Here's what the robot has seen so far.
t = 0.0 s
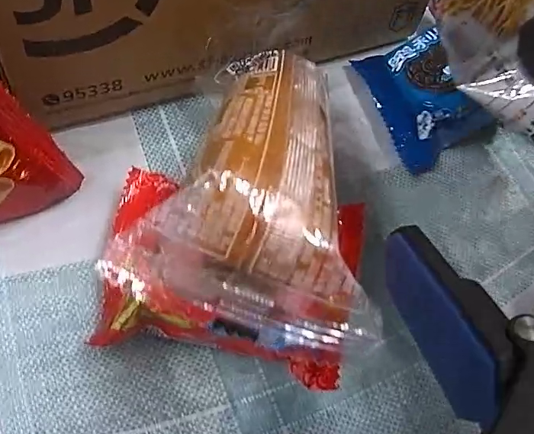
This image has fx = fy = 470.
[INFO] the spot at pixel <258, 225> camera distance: 9.6 cm
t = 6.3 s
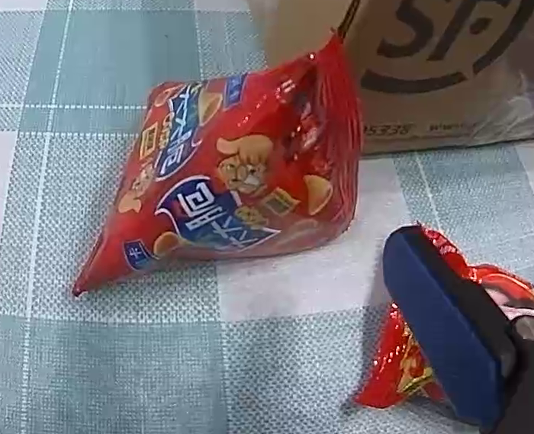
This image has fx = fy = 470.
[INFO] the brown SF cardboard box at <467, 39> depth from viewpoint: 12.7 cm
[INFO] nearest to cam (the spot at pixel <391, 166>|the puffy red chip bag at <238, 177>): the puffy red chip bag at <238, 177>
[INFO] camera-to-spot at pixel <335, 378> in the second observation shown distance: 14.9 cm
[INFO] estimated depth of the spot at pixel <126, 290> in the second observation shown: 14.7 cm
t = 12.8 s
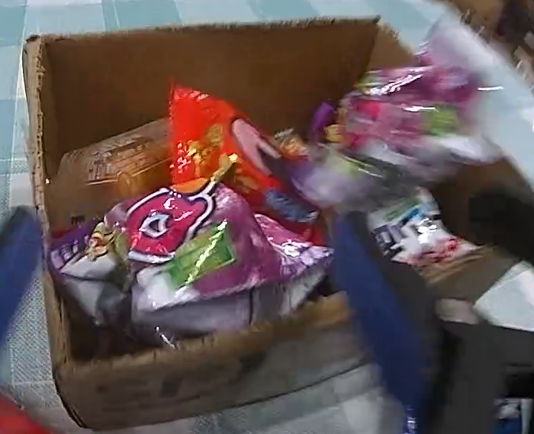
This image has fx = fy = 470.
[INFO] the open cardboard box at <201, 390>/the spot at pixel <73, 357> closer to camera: the spot at pixel <73, 357>
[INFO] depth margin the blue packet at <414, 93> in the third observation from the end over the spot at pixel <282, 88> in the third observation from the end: 4.6 cm
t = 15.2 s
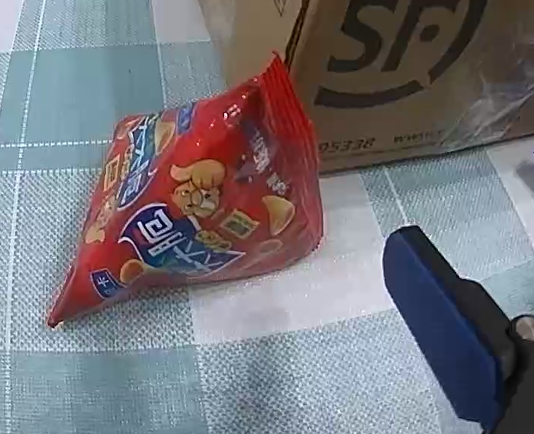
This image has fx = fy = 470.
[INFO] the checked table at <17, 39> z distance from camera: 19.9 cm
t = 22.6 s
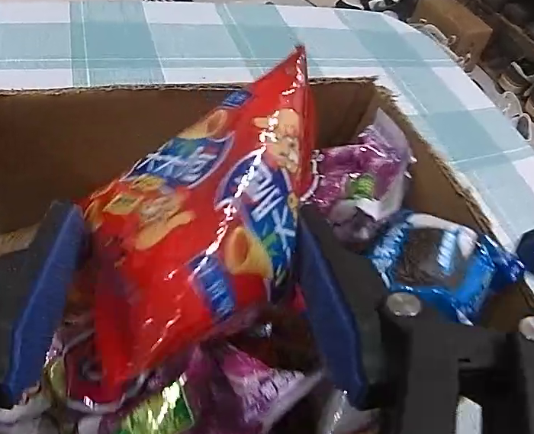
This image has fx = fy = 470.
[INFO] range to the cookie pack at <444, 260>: 14.9 cm
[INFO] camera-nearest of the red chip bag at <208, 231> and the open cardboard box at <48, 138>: the red chip bag
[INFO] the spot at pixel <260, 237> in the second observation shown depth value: 13.7 cm
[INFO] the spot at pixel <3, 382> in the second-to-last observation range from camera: 12.8 cm
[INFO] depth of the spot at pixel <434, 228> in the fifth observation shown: 15.8 cm
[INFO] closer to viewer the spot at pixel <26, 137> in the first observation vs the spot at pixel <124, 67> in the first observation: the spot at pixel <26, 137> in the first observation
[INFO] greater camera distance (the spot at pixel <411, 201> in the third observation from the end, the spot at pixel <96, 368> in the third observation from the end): the spot at pixel <411, 201> in the third observation from the end
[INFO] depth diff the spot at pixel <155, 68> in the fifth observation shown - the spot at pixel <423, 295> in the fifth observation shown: 21.6 cm
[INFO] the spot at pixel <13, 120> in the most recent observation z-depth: 16.3 cm
